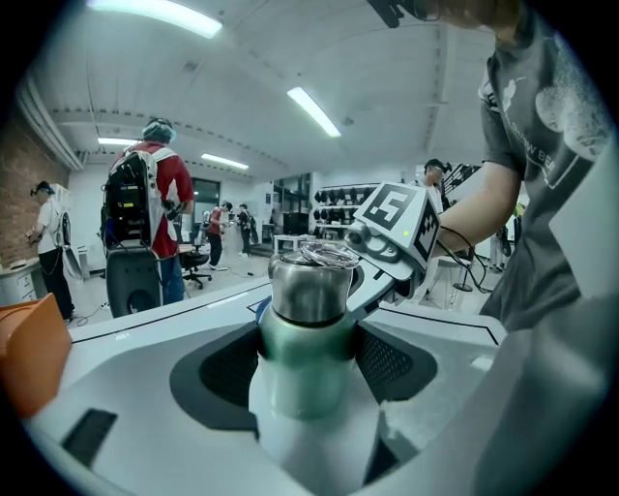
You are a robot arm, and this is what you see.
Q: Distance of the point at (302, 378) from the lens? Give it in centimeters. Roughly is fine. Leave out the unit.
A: 7
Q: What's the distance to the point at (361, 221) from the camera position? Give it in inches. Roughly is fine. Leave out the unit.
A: 7
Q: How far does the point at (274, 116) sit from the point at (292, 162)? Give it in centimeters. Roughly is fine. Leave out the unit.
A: 190
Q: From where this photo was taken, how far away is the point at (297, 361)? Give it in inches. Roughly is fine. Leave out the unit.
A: 3
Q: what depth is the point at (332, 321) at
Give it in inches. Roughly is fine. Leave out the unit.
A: 3
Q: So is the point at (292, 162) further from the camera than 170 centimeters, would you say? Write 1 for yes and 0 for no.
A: 1
